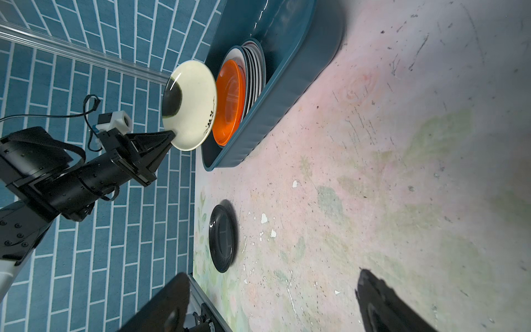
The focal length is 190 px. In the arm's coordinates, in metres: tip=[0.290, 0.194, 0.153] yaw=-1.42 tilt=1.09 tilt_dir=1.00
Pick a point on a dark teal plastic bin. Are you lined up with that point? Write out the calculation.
Dark teal plastic bin: pixel (308, 35)
Going straight down, the gripper lands at: (392, 245)
Offset right in the picture ~ -0.025 m
Offset up in the picture ~ 0.190 m
Picture right, in the arm's axes = (cos(yaw), sin(yaw)) = (cos(-1.42), sin(-1.42)) = (0.150, -0.989)
Picture up, in the arm's axes = (-sin(yaw), cos(yaw)) = (0.989, 0.150)
Move = offset right * picture right + offset up * picture up = -0.025 * (0.150, -0.989) + 0.190 * (0.989, 0.150) = (0.184, 0.053) m
Goal = tip + move = (0.290, 0.194) + (0.184, 0.053) = (0.474, 0.247) m
Length of the move = sqrt(0.184**2 + 0.053**2) = 0.191 m
Lined up (within 0.02 m)? 0.191 >= 0.02, so no
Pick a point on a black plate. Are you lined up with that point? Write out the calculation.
Black plate: pixel (222, 228)
Going straight down, the gripper lands at: (392, 245)
Offset right in the picture ~ -0.384 m
Offset up in the picture ~ -0.018 m, after correcting for the viewing angle (in raw pixels, the point is above the landing spot)
Picture right, in the arm's axes = (cos(yaw), sin(yaw)) = (cos(-1.42), sin(-1.42)) = (0.150, -0.989)
Picture up, in the arm's axes = (-sin(yaw), cos(yaw)) = (0.989, 0.150)
Move = offset right * picture right + offset up * picture up = -0.384 * (0.150, -0.989) + (-0.018) * (0.989, 0.150) = (-0.075, 0.377) m
Goal = tip + move = (0.290, 0.194) + (-0.075, 0.377) = (0.215, 0.571) m
Length of the move = sqrt((-0.075)**2 + 0.377**2) = 0.384 m
Lined up (within 0.02 m)? 0.384 >= 0.02, so no
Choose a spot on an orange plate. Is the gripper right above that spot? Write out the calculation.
Orange plate: pixel (231, 80)
Going straight down, the gripper lands at: (392, 245)
Offset right in the picture ~ -0.227 m
Offset up in the picture ~ 0.261 m
Picture right, in the arm's axes = (cos(yaw), sin(yaw)) = (cos(-1.42), sin(-1.42)) = (0.150, -0.989)
Picture up, in the arm's axes = (-sin(yaw), cos(yaw)) = (0.989, 0.150)
Move = offset right * picture right + offset up * picture up = -0.227 * (0.150, -0.989) + 0.261 * (0.989, 0.150) = (0.224, 0.264) m
Goal = tip + move = (0.290, 0.194) + (0.224, 0.264) = (0.514, 0.458) m
Length of the move = sqrt(0.224**2 + 0.264**2) = 0.346 m
Lined up (within 0.02 m)? 0.346 >= 0.02, so no
